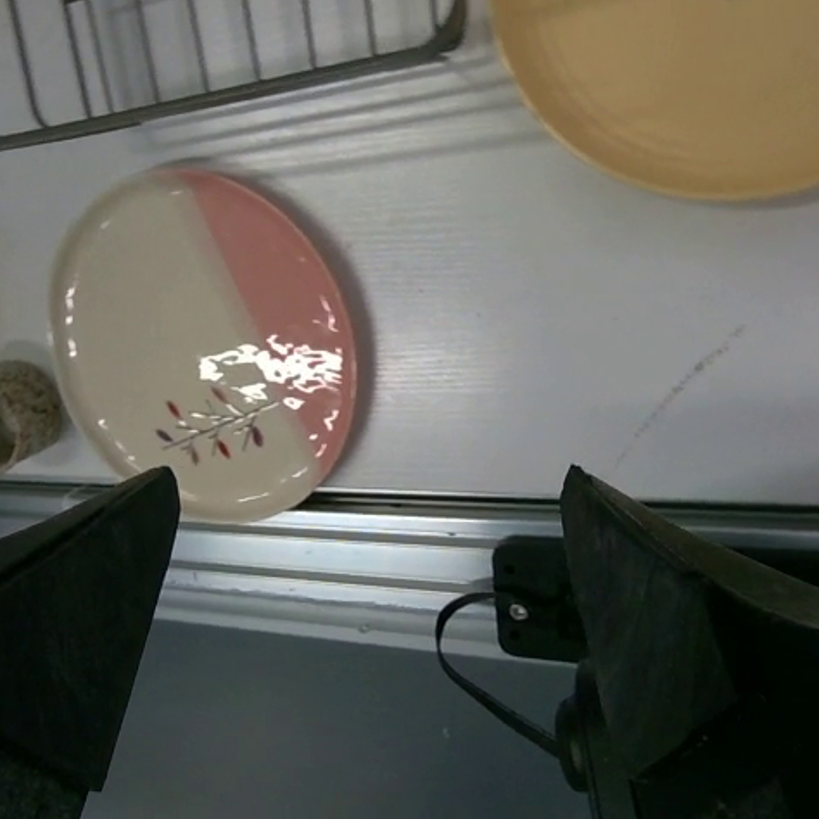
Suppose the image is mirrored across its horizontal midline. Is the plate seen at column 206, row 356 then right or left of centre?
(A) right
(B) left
B

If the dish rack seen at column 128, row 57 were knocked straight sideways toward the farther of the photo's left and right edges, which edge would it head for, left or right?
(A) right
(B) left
A

